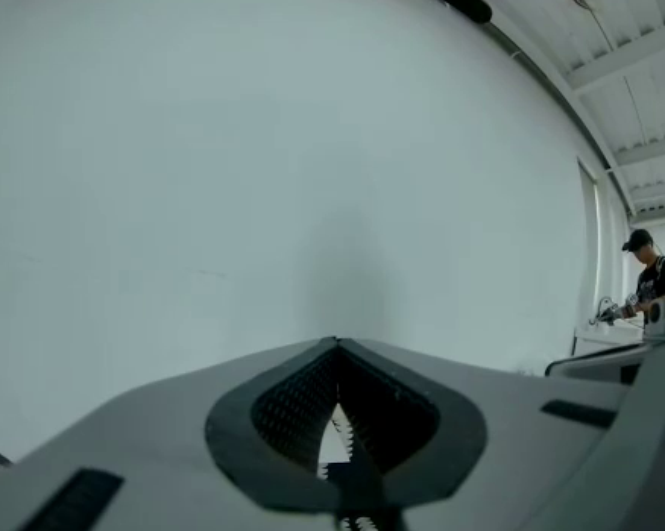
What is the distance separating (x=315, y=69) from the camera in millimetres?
543

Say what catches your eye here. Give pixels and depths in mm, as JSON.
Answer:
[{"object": "plain white wall", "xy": [231, 135], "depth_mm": 486}]

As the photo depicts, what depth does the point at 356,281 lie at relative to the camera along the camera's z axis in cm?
61.3

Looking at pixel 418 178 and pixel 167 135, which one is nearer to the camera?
pixel 167 135

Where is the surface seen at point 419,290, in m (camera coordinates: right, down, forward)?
(0.265, 0.081, 0.684)

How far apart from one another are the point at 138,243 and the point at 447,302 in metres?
0.887

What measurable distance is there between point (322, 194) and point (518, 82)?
165.3 centimetres

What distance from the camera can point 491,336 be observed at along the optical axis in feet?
2.680

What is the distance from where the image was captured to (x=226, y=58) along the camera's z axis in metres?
0.455

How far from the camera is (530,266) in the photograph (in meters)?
0.911

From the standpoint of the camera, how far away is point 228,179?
494mm

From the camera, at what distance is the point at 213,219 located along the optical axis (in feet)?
1.604

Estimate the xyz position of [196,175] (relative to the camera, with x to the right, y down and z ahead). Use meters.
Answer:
(-0.325, -0.205, 0.468)

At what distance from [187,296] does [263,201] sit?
0.287m

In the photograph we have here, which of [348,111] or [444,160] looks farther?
[444,160]

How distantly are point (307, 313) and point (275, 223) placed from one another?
235 mm

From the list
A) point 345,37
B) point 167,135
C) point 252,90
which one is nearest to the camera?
point 167,135

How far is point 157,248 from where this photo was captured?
451mm
